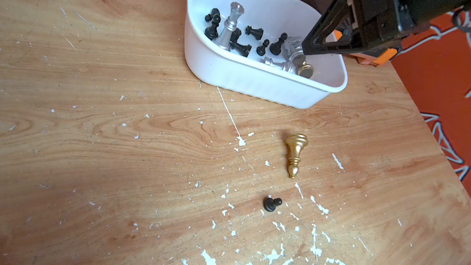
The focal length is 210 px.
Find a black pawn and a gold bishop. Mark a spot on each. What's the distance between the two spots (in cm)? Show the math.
Black pawn: at (272, 203), depth ≈ 25.1 cm
Gold bishop: at (294, 153), depth ≈ 28.9 cm
Offset across the image ≈ 7.0 cm
Depth offset = 28.9 - 25.1 = 3.8 cm
Straight-line distance = sqrt(offset across the image^2 + depth offset^2) = sqrt(7.0^2 + 3.8^2) = 8.0 cm
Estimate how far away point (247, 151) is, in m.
0.276
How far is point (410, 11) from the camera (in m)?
0.176
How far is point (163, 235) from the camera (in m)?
0.201
